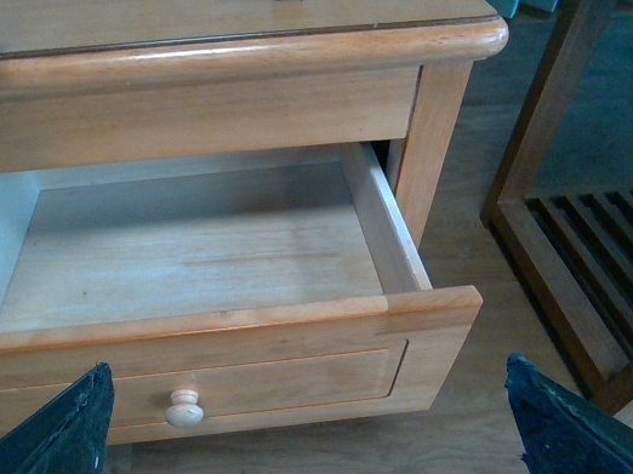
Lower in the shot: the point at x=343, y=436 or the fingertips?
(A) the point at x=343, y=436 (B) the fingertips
A
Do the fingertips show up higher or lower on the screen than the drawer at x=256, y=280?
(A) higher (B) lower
B
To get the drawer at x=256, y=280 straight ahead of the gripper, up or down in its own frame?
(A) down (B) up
A
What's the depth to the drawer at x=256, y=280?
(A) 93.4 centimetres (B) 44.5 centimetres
B
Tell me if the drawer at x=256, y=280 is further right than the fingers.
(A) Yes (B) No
B
